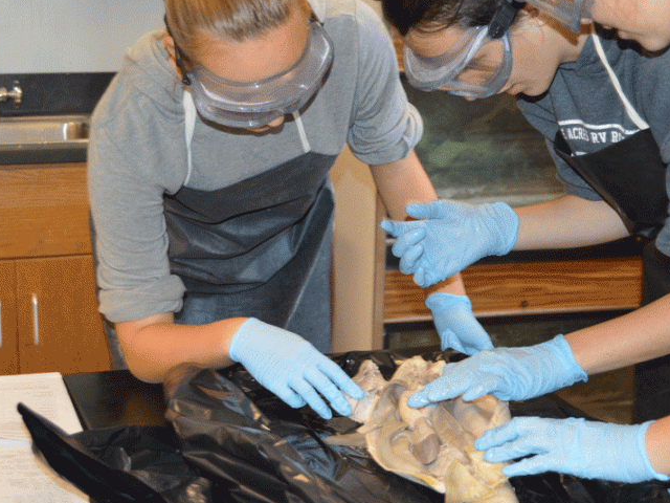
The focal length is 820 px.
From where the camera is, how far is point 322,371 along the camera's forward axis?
4.38ft

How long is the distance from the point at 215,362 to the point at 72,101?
1980mm

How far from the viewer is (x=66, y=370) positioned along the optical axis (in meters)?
2.71

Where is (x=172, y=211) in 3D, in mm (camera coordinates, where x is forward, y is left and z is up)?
(1690, 332, 82)

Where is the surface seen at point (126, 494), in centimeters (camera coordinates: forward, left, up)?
(102, 25, -30)

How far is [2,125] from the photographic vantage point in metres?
2.97

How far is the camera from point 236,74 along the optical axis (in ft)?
4.12

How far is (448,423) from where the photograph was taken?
4.30ft

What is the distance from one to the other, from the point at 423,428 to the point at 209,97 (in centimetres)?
61

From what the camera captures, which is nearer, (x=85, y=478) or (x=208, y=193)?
(x=85, y=478)

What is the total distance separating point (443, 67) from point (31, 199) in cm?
175

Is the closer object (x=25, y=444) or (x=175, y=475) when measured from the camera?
(x=175, y=475)

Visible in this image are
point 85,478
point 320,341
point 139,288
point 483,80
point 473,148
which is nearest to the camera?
point 85,478

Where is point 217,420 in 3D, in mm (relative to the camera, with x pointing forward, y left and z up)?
(1126, 159, -229)

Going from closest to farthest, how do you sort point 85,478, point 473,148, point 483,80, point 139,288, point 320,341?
point 85,478
point 483,80
point 139,288
point 320,341
point 473,148

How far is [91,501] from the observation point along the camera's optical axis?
1.08m

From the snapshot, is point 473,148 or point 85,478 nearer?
point 85,478

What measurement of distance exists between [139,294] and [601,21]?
0.92 meters

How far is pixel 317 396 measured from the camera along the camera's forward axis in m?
1.29

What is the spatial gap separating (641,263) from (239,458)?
214cm

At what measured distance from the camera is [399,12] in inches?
45.4

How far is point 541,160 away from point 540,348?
1.49 meters

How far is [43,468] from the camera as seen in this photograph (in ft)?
3.86
